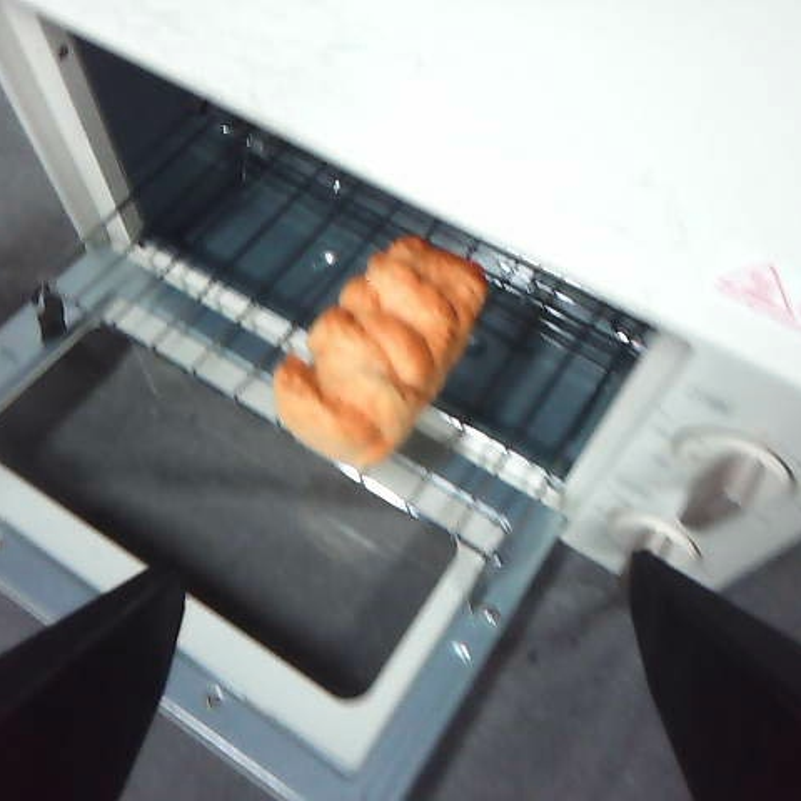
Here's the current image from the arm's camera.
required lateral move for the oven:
Right
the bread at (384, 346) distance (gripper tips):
17.9 cm
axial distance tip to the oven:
10.6 cm
